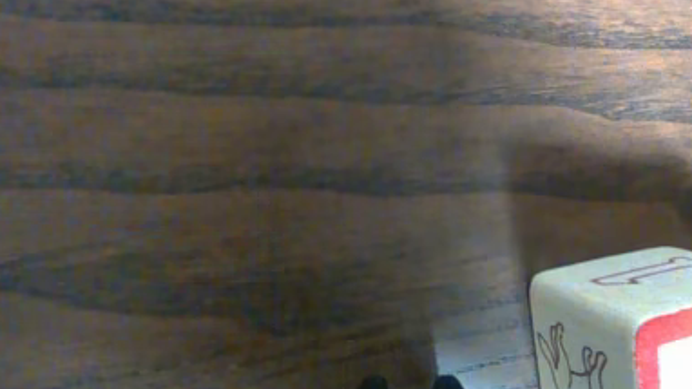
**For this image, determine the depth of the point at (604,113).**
About 0.10 meters

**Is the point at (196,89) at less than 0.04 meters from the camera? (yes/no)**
No

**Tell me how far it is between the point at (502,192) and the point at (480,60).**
About 0.02 meters

